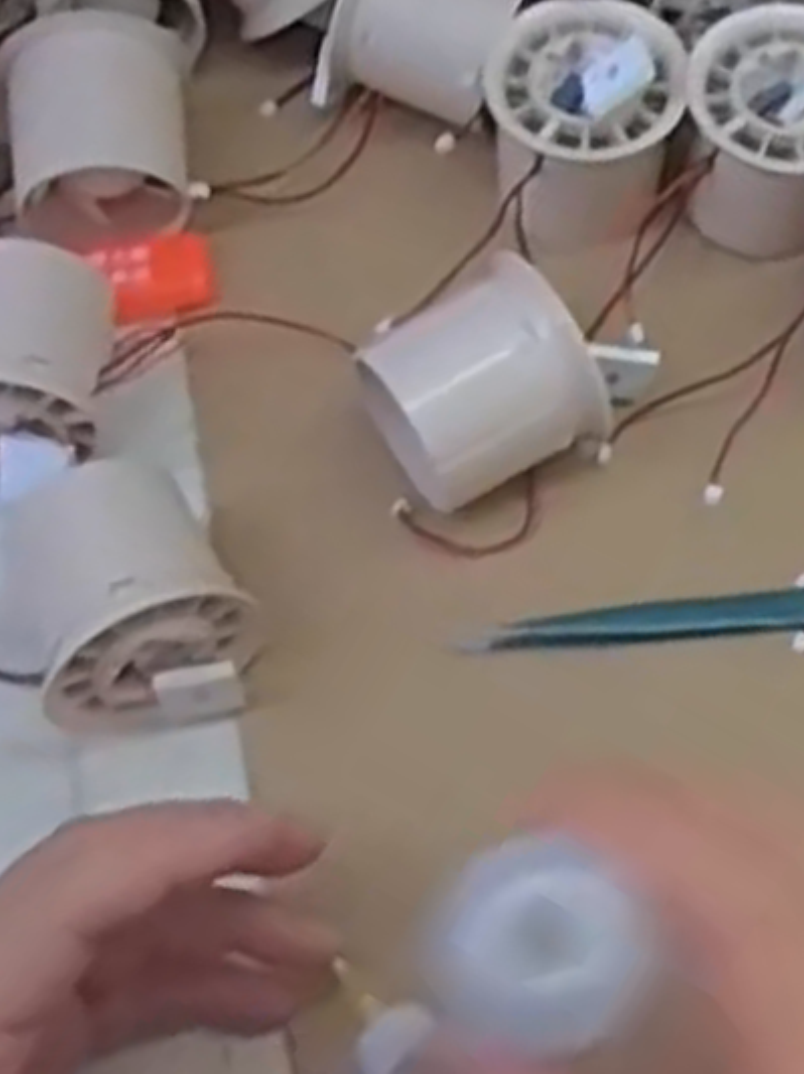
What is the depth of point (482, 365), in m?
0.390
